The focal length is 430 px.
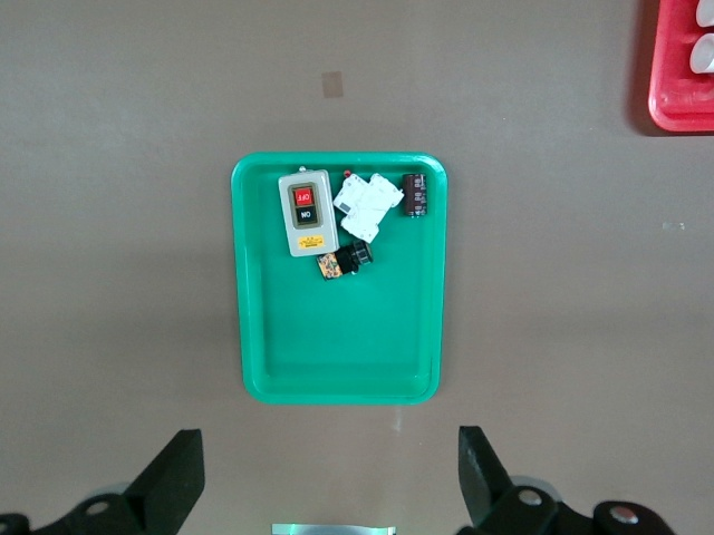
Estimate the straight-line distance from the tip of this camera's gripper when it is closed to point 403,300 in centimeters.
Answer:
42.5

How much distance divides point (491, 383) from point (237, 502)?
0.425 meters

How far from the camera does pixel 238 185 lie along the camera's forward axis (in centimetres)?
52.4

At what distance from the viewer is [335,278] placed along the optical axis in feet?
1.893

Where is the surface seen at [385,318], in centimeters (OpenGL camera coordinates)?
(3.4, -6.2, -58.9)

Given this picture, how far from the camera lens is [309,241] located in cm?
51.7

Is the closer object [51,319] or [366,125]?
[366,125]

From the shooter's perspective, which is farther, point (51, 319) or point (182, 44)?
point (51, 319)

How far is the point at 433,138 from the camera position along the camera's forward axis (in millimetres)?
539

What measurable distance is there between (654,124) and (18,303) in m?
0.869

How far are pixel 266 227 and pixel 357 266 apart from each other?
13.0 centimetres

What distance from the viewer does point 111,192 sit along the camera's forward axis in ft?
1.821

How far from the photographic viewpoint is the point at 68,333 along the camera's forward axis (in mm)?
598

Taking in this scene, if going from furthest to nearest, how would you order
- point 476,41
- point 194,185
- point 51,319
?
point 51,319 → point 194,185 → point 476,41

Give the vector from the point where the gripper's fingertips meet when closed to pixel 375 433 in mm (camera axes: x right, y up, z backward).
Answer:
(32, -173, -467)

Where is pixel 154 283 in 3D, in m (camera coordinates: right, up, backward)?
(-0.278, -0.015, -0.582)

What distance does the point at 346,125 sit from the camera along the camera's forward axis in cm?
53.6

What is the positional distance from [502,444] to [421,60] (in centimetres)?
54.0

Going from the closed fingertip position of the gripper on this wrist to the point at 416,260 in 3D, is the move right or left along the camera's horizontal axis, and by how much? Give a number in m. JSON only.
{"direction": "right", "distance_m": 0.084}

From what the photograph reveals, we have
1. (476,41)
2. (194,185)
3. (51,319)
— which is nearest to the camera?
(476,41)

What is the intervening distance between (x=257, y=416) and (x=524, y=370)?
389 mm

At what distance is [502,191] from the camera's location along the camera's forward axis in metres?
0.553

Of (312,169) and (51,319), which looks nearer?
(312,169)

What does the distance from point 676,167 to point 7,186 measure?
860 millimetres

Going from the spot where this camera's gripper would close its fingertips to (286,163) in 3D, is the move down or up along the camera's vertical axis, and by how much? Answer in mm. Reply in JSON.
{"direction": "up", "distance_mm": 195}

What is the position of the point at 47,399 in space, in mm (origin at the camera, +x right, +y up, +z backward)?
(-454, -185, -621)

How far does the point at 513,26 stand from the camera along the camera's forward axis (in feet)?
1.675
